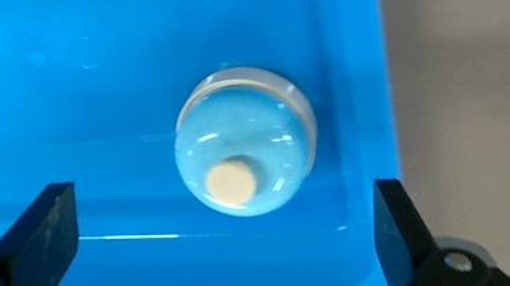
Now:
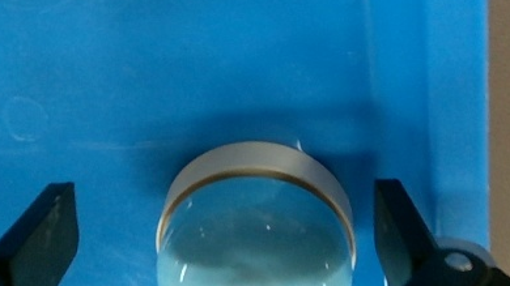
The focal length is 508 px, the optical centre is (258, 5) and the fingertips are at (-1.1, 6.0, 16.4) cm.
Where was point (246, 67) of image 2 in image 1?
[235, 12]
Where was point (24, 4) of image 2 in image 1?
out of view
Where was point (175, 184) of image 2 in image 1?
[193, 92]
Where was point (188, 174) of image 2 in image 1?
[201, 87]
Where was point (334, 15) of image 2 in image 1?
out of view
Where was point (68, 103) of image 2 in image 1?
[118, 41]
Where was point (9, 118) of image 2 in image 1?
[79, 53]
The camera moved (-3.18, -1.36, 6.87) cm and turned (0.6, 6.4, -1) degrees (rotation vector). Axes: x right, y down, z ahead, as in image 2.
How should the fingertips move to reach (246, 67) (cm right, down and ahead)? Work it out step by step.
Match in image 1: (235, 12)
Lens distortion: small
With the camera's turn undone = (235, 12) rotated by (-0.6, -6.4, 1) degrees = (177, 17)
Shift in x = 177 − 246 = -69 px
Pixels from centre = 177 − 258 = -81 px
Depth = (focal length × move right − pixels from centre × move ahead) / shift = (508 × (-3.18) − (-81) × 6.87) / (-69) = (-1615.44 − (-556.47)) / (-69) = -1058.97 / (-69) = 15.3 cm
Right of the camera = (x − centre x) × depth / focal length = (246 − 258) × 15.3 / 508 = -0.4 cm
Down from the camera = (y − centre y) × depth / focal length = (67 − 5) × 15.3 / 508 = 1.9 cm
Offset = (right, down, depth) − fingertips = (-0.4, 1.9, 15.3) − (-1.1, 6.0, 16.4) = (0.7, -4.1, -1.1) cm
Between the fingers? no
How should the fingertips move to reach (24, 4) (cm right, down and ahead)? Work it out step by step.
Match in image 1: out of view, so can't triangulate
Estimated depth ≈ 15.5 cm
Right of the camera = (x − centre x) × depth / focal length = (24 − 258) × 15.5 / 508 = -7.1 cm
Down from the camera = (y − centre y) × depth / focal length = (4 − 5) × 15.5 / 508 = 0.0 cm
Offset = (right, down, depth) − fingertips = (-7.1, 0.0, 15.5) − (-1.1, 6.0, 16.4) = (-6.0, -6.0, -0.9) cm
Between the fingers? no
